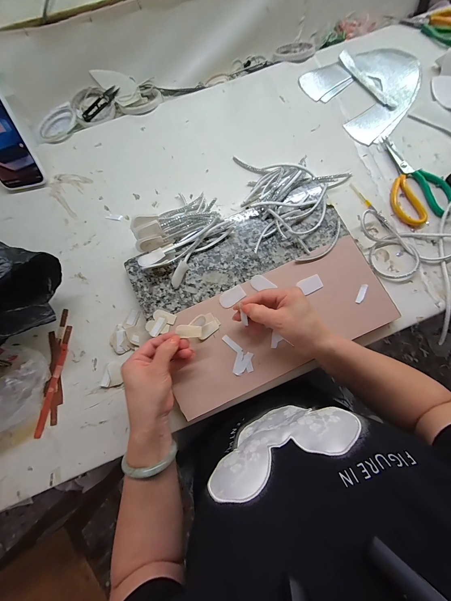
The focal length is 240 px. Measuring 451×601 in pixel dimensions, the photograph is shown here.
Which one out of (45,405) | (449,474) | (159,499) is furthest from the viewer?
(45,405)

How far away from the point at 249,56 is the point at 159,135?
1.012 ft

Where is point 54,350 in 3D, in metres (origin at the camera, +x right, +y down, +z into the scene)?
(-0.288, 0.084, 0.411)

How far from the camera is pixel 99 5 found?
0.45 meters

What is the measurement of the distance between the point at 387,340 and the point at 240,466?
1.15 m

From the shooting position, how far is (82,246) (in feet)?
1.47

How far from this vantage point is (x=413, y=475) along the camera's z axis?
19.1 cm

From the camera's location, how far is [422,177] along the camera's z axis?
46.5cm

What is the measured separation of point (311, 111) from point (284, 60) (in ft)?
0.47

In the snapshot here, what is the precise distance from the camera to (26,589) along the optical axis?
538 millimetres

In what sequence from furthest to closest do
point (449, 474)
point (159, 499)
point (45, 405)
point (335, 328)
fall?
point (335, 328)
point (45, 405)
point (159, 499)
point (449, 474)

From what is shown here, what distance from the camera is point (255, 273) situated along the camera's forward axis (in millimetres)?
411

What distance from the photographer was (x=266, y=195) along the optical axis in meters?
0.42

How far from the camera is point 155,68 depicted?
1.744 ft

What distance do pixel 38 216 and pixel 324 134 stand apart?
0.59 metres

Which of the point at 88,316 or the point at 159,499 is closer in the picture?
the point at 159,499

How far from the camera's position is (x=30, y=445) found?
38.4cm

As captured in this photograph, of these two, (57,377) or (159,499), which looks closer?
(159,499)

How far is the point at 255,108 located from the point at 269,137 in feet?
0.26

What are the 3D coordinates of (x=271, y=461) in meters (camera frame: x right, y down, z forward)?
(0.044, 0.154, 0.232)

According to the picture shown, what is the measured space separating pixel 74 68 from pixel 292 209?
1.770 feet

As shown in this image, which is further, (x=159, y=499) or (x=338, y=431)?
(x=159, y=499)

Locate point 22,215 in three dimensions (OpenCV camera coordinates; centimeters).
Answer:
(-38.9, -16.3, 46.7)
